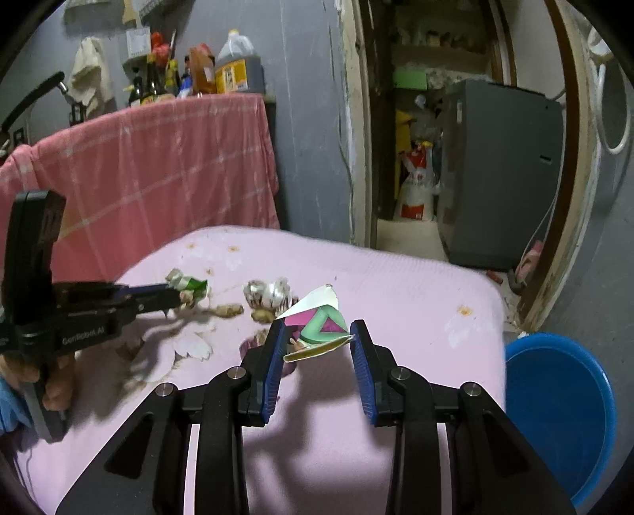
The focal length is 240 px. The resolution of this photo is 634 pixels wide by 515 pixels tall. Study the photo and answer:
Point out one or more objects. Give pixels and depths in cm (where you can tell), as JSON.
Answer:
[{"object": "folded pink-and-green printed card scrap", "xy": [317, 323], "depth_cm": 13.1}, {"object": "blue plastic bucket", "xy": [554, 416]}]

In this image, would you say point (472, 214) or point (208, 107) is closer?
point (208, 107)

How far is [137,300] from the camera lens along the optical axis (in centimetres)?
15.0

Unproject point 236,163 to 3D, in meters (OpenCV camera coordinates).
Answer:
(-0.176, -0.226, 0.498)

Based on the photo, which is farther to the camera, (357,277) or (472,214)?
(472,214)

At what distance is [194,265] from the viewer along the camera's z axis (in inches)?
11.05

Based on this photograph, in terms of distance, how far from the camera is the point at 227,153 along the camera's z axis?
46.3cm

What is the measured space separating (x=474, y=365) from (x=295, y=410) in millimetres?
128

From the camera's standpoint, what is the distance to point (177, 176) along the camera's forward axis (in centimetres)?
36.8

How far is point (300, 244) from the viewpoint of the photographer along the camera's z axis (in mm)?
312

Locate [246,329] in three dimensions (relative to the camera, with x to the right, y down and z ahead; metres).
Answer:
(-0.058, 0.056, 0.196)

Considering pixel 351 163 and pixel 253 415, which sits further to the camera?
pixel 351 163

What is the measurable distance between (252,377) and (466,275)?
0.805 feet

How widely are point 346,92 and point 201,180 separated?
423 millimetres

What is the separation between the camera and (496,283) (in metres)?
0.894

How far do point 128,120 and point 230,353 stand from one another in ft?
1.210

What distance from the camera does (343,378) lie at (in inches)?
5.80

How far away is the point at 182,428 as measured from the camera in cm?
5.6
